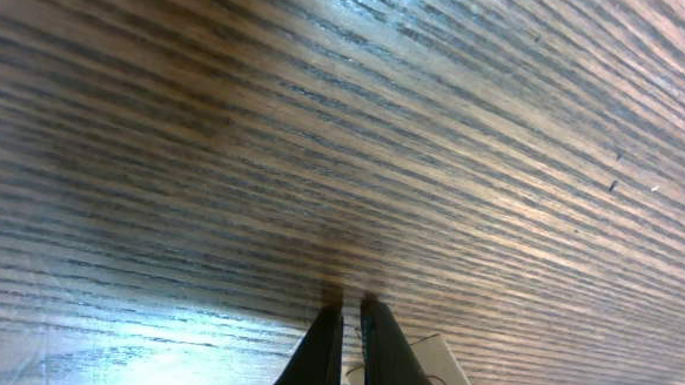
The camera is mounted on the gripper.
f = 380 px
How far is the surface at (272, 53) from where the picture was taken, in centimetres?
6.3 centimetres, roughly.
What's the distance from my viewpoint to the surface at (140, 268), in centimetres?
Maybe 7.7 centimetres.
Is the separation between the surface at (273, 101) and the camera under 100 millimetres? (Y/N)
Y
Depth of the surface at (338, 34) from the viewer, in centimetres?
About 6.4 centimetres.
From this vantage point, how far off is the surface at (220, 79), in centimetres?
The camera is 6.3 centimetres from the surface at (220, 79).
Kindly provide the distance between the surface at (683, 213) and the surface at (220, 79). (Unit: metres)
They're about 0.129 metres apart.
